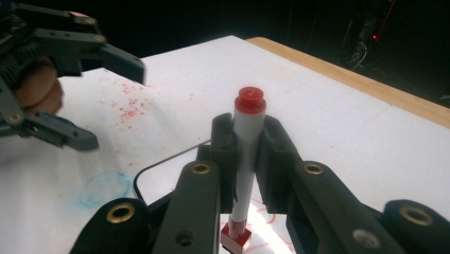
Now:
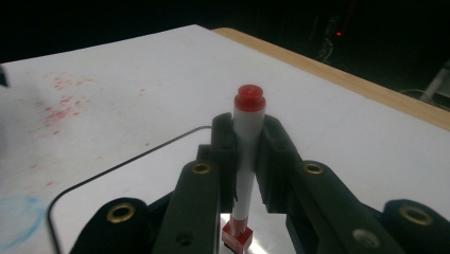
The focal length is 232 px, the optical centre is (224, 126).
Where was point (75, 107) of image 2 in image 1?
[141, 108]
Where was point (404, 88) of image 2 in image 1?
[448, 93]
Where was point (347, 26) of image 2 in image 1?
[384, 29]
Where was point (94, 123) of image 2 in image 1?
[157, 121]
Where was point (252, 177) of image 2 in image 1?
on the gripper
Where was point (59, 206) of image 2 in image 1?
[141, 180]
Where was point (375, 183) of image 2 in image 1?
[389, 178]
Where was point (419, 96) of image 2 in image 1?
out of view
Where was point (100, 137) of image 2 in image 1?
[162, 131]
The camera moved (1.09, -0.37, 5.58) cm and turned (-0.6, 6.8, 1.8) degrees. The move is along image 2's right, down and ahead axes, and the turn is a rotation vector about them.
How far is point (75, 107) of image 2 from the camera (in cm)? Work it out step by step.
Same point in image 1: (141, 108)
Lens distortion: small
Corrected for the turn = (141, 108) rotated by (0.6, -6.8, -1.8) degrees = (108, 108)
Disparity in x = 108 - 75 = 33 px
Pixels from centre = 108 - 224 = -116 px
Depth = (focal length * move right - pixels from centre * move ahead) / disparity = (232 * 1.09 - (-116) * 5.58) / 33 = (252.88 - (-647.28)) / 33 = 900.16 / 33 = 27.3 cm
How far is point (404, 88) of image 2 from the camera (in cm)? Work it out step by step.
Same point in image 1: (448, 93)
Lens distortion: small
Corrected for the turn = (448, 93) rotated by (0.6, -6.8, -1.8) degrees = (399, 88)
Disparity in x = 399 - 404 = -5 px, too small to triangulate
Depth ≈ 136.7 cm
